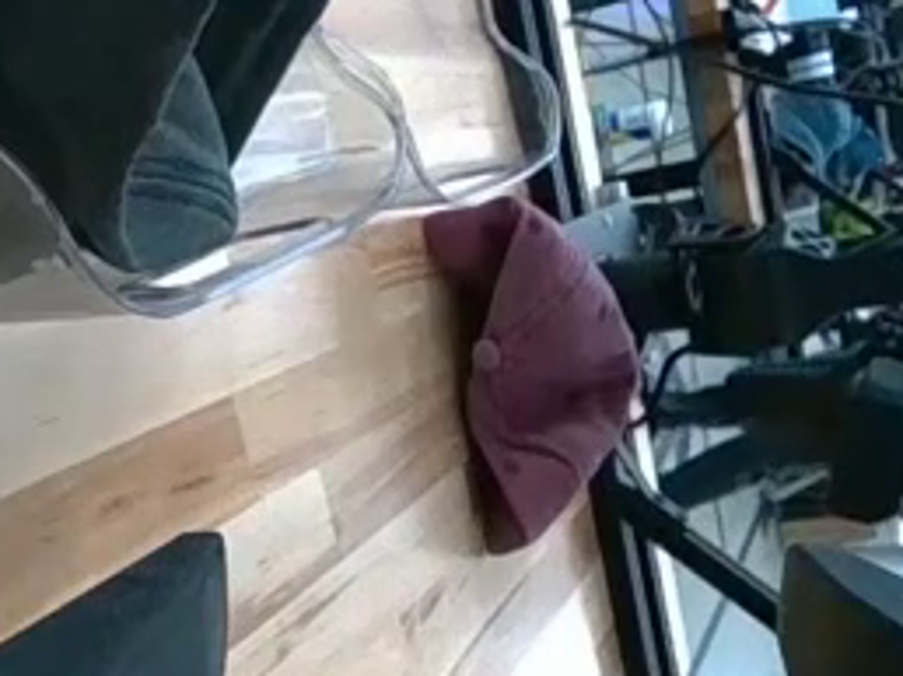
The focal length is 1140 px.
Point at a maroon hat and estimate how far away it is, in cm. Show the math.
Pixel: (551, 376)
Edges: (468, 382), (633, 349)
Apparent span = √((633 − 468)² + (382 − 349)²) = 168 px
Physical span ≈ 9.2 cm
Distance from the camera = focal length × physical span ÷ apparent span = 1140 × 9.2 ÷ 168 = 62.4 cm
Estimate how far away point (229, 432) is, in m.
0.437
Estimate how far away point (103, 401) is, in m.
0.375
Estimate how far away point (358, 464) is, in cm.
52.8
